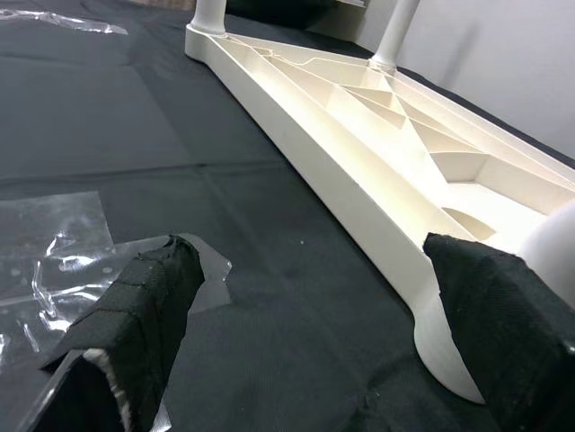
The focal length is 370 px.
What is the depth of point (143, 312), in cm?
6.8
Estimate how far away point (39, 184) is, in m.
0.196
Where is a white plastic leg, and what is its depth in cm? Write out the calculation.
Pixel: (200, 22)
Opposite edges: (194, 16), (223, 17)
Apparent span = √((223 − 194)² + (17 − 16)²) = 29 px
Real span ≈ 3.5 cm
Distance from the camera = focal length × real span ÷ apparent span = 370 × 3.5 ÷ 29 = 44.7 cm
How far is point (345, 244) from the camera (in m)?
0.234
